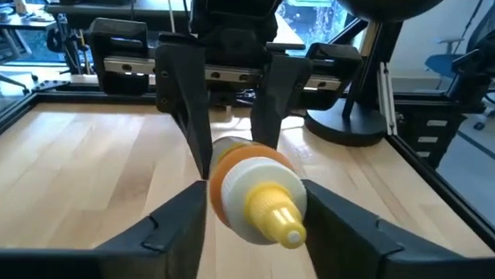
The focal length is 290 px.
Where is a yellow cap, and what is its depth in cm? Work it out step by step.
Pixel: (271, 210)
Endpoints: (262, 233), (292, 199)
Apparent span = √((292 − 262)² + (233 − 199)²) = 45 px
True span ≈ 1.3 cm
Depth = focal length × true span / apparent span = 290 × 1.3 / 45 = 8.4 cm
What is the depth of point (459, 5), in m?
2.476
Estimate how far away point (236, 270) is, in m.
0.307
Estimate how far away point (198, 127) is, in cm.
16.7
